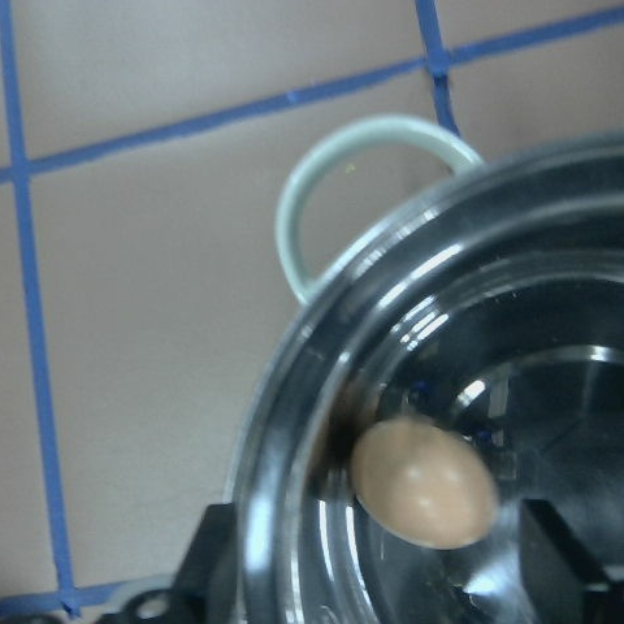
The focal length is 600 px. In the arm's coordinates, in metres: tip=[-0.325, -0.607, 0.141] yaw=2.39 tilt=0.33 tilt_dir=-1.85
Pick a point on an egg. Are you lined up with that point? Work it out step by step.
Egg: pixel (421, 481)
Going straight down, the gripper lands at: (390, 500)
Offset right in the image ~ 0.011 m
Offset up in the image ~ 0.005 m
Image right, in the arm's axes = (cos(yaw), sin(yaw)) = (cos(2.39), sin(2.39)) = (-0.731, 0.683)
Image up, in the arm's axes = (-sin(yaw), cos(yaw)) = (-0.683, -0.731)
Move = offset right * image right + offset up * image up = 0.011 * (-0.731, 0.683) + 0.005 * (-0.683, -0.731) = (-0.011, 0.004) m
Target = tip + move = (-0.325, -0.607) + (-0.011, 0.004) = (-0.336, -0.603) m
Length of the move = sqrt((-0.011)**2 + 0.004**2) = 0.012 m
Lined up (within 0.02 m)? 0.012 < 0.02, so yes
